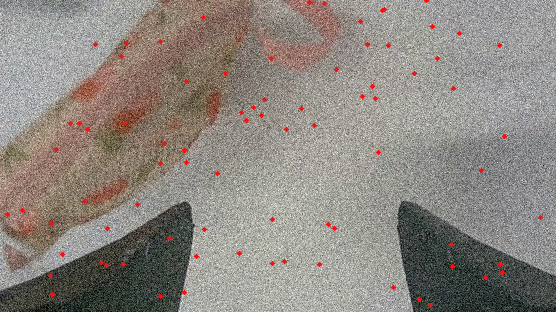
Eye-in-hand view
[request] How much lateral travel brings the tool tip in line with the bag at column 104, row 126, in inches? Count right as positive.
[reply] -3.2
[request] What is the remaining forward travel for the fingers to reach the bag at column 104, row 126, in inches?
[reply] 1.9
